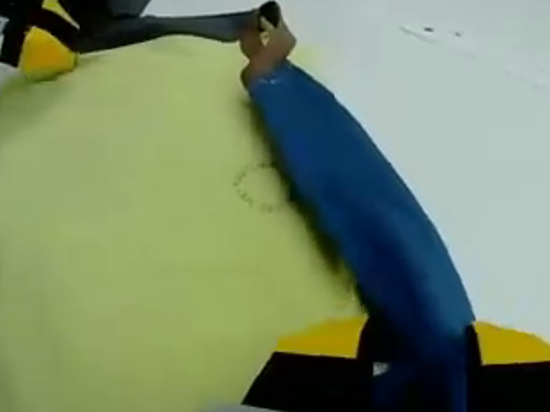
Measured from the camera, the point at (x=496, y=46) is 12.6 in away.
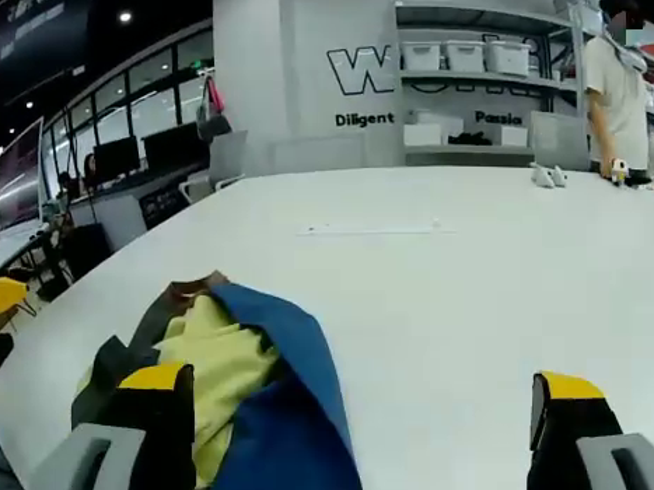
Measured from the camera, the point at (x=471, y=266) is 14.0 in away.
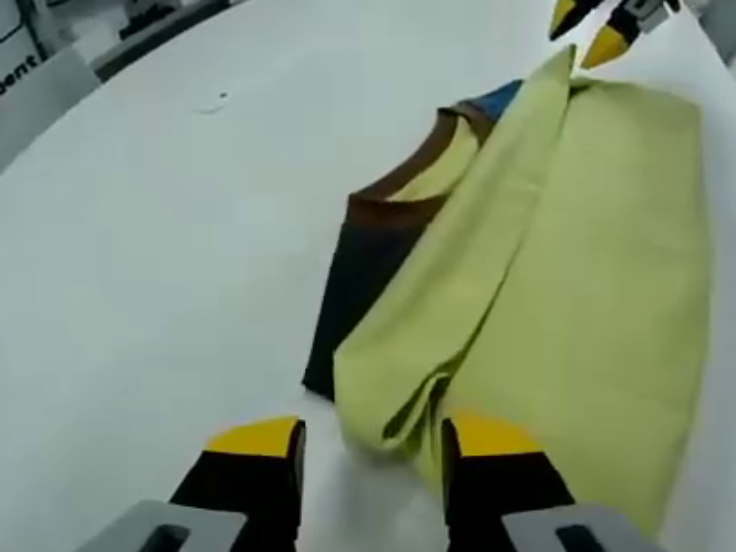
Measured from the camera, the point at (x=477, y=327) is 6.7 in away.
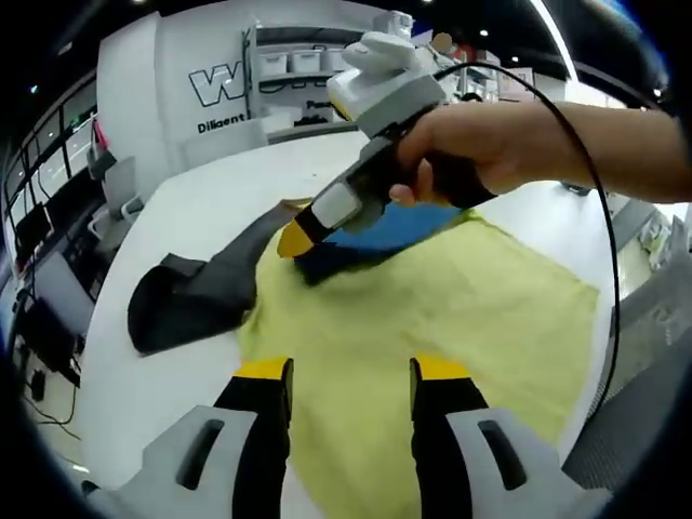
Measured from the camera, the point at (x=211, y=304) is 7.3 in away.
